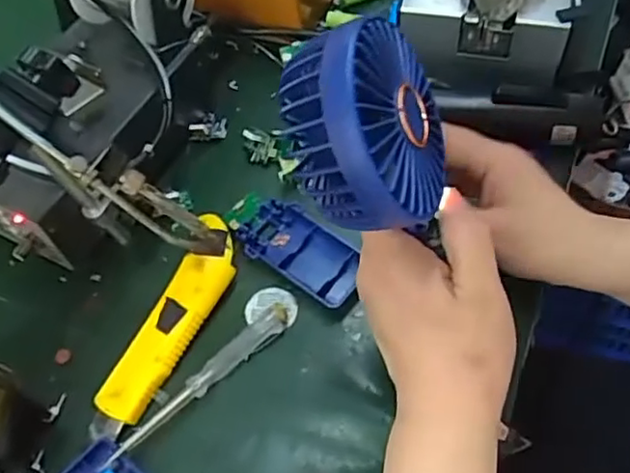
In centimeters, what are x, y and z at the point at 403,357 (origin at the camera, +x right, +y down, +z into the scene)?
(4.2, 5.7, 30.2)

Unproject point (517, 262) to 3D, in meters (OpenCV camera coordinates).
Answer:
(0.120, 0.015, 0.375)

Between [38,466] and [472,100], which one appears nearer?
[38,466]

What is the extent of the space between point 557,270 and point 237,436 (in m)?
0.213

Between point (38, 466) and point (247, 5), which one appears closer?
point (38, 466)

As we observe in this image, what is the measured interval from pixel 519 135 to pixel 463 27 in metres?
0.091

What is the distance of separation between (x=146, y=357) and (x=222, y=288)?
0.210 feet

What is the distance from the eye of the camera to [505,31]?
448mm

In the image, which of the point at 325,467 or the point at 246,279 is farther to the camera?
the point at 246,279

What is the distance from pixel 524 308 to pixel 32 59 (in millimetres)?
323

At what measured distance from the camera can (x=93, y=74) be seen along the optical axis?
0.435 metres

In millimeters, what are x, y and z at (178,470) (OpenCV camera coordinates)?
(-80, 136, 381)

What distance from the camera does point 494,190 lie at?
37.5 cm

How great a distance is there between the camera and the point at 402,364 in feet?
0.998

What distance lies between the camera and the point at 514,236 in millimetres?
370

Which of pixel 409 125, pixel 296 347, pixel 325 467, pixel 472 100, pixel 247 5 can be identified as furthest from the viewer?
pixel 247 5

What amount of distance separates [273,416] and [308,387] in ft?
0.088

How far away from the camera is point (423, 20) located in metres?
0.462

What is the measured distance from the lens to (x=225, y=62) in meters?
0.561

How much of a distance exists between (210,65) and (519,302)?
0.330 m

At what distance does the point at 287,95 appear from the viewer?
0.985 ft

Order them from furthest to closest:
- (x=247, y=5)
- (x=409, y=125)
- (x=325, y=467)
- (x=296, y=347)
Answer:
(x=247, y=5) > (x=296, y=347) > (x=325, y=467) > (x=409, y=125)

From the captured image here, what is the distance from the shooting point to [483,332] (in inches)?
11.46
